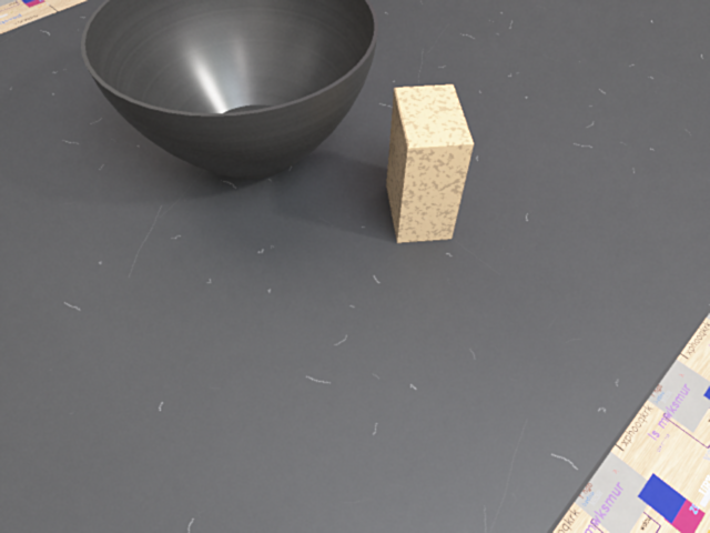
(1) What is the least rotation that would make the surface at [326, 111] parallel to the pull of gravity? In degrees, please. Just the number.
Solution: 14
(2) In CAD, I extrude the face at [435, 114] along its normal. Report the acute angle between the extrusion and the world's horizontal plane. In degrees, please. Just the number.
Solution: 90
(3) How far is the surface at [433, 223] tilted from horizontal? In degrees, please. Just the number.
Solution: 90
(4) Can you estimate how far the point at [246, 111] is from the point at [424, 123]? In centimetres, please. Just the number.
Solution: 8.4
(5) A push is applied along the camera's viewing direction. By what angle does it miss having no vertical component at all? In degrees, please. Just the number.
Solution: 53
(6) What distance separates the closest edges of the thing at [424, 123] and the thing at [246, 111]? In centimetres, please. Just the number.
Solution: 1.6
